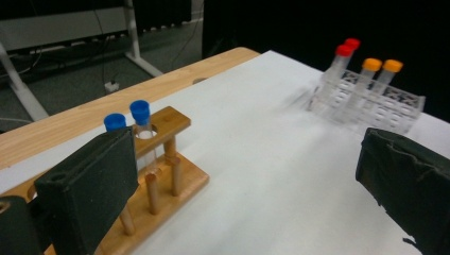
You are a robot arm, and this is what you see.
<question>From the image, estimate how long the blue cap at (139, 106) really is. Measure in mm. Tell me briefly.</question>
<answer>The object referred to as the blue cap at (139, 106) is roughly 22 mm long.</answer>
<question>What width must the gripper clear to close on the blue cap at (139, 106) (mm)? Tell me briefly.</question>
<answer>The blue cap at (139, 106) is approximately 14 mm in width.</answer>
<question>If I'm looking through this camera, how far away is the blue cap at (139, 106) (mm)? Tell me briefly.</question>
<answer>The blue cap at (139, 106) appears at a camera distance of 197 mm.</answer>
